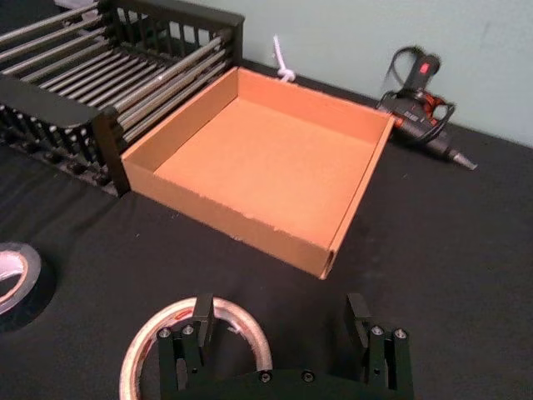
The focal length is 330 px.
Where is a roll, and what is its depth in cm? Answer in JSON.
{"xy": [27, 299], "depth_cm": 21.3}
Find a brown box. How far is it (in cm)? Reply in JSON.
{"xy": [265, 158], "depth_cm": 35.0}
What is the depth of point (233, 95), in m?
0.414
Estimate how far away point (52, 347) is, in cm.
21.4
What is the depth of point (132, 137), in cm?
29.4
